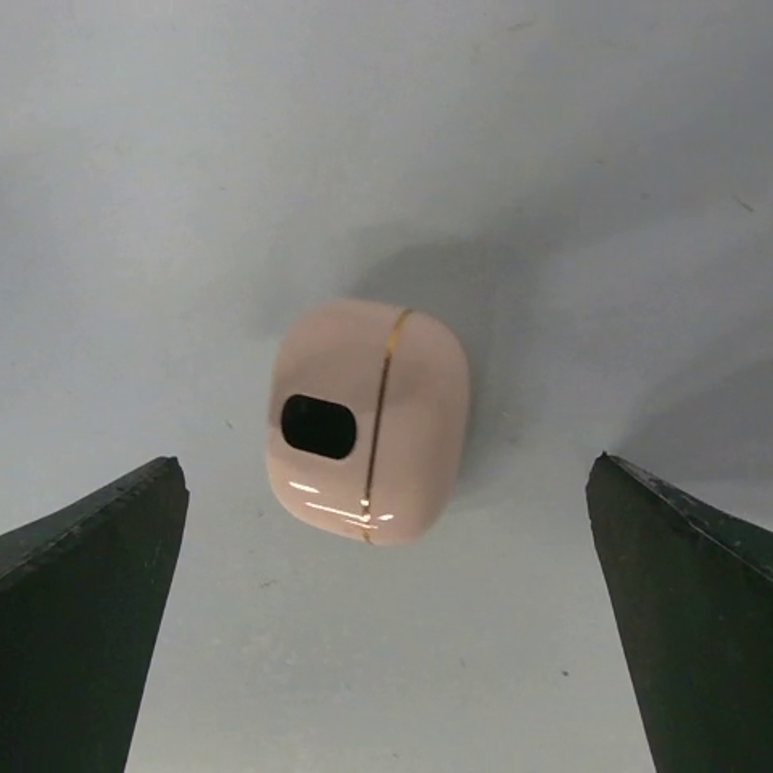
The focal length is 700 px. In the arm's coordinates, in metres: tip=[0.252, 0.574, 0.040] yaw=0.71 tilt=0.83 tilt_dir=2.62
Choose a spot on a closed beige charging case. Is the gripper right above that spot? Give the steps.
Closed beige charging case: pixel (366, 422)
Where the gripper would land: (386, 469)
Offset right in the picture ≈ -0.002 m
Offset up in the picture ≈ 0.011 m
Picture right, in the arm's axes = (cos(yaw), sin(yaw)) = (cos(0.71), sin(0.71)) = (0.758, 0.652)
Picture up, in the arm's axes = (-sin(yaw), cos(yaw)) = (-0.652, 0.758)
Move = offset right * picture right + offset up * picture up = -0.002 * (0.758, 0.652) + 0.011 * (-0.652, 0.758) = (-0.009, 0.007) m
Target = tip + move = (0.252, 0.574) + (-0.009, 0.007) = (0.243, 0.581) m
Length of the move = sqrt((-0.009)^2 + 0.007^2) = 0.011 m
Lined up (within 0.02 m)? 0.011 < 0.02, so yes
